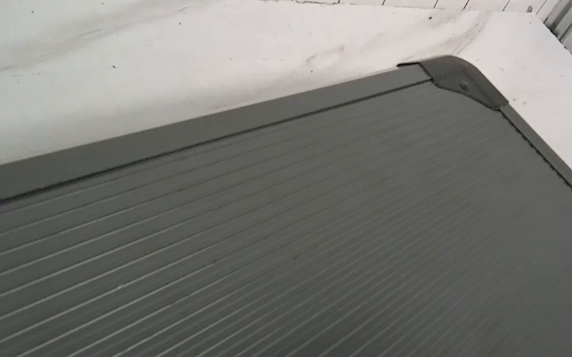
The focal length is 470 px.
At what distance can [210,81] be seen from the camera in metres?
0.32

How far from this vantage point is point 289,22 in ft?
1.27

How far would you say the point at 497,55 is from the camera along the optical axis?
474mm

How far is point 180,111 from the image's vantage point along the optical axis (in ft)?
0.97

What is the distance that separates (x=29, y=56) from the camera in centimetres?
28.7

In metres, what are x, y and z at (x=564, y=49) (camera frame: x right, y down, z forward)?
(0.348, -0.150, 0.538)

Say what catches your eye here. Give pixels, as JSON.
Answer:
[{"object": "poker case lid", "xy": [248, 264]}]

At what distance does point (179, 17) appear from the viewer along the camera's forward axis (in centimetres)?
34.7

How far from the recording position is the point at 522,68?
47.2 centimetres

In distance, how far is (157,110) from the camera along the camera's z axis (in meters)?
0.29

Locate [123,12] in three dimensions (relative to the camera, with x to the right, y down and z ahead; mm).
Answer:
(-106, -104, 332)
